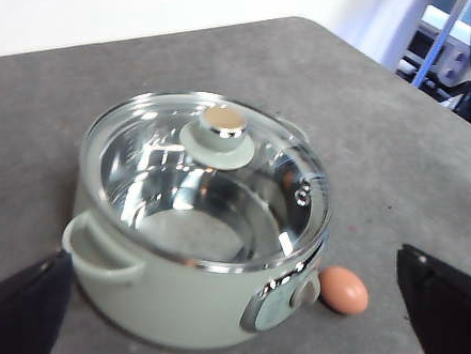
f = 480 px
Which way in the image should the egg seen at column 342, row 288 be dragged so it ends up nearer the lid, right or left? left
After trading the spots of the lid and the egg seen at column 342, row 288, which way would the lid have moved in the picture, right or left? right
